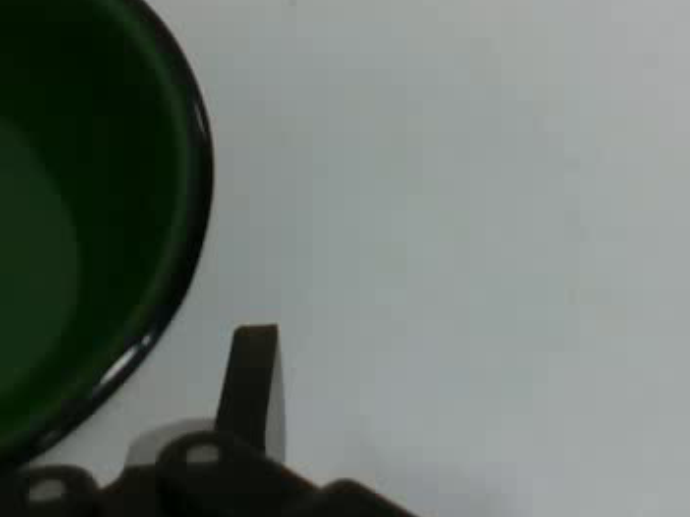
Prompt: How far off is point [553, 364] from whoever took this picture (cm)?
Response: 27.5 cm.

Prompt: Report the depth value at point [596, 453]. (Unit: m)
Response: 0.266 m.

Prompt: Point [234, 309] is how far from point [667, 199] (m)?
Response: 0.110 m.

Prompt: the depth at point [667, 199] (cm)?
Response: 29.5 cm.

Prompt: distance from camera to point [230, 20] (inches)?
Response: 12.2 in.

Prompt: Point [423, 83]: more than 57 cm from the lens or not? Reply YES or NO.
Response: NO.

